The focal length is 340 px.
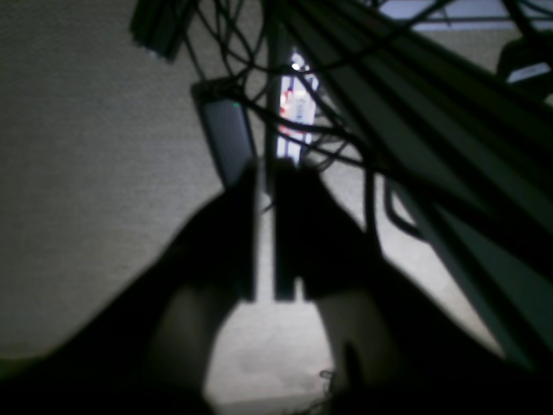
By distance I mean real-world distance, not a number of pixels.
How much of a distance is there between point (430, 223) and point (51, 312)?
105.0cm

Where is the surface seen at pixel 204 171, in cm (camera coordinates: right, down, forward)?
(-14.4, -7.1, 68.7)

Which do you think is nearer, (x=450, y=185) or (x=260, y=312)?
(x=450, y=185)

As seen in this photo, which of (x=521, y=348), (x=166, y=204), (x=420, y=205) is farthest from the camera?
(x=166, y=204)

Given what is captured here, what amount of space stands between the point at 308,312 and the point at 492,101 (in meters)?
0.99

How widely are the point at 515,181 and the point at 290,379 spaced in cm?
142.8

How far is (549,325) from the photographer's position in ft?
0.38

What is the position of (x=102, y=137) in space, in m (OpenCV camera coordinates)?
(-0.311, -0.126, 0.614)

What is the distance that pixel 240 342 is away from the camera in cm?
114.2

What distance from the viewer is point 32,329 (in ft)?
3.13

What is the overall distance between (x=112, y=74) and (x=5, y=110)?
195mm

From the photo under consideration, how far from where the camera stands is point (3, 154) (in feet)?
2.02

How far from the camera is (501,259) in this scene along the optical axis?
0.435ft

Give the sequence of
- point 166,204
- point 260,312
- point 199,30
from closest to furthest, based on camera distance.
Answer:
1. point 199,30
2. point 166,204
3. point 260,312

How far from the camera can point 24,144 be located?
60.6cm

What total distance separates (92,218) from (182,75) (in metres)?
0.38

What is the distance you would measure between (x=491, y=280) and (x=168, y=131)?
58.3 cm

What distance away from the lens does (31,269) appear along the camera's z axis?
810 mm

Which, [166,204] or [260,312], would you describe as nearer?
[166,204]

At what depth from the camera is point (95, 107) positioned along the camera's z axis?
0.57m

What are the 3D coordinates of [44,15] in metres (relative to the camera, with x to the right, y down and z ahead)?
(-0.324, -0.269, 0.477)

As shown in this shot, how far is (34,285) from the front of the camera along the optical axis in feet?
2.77
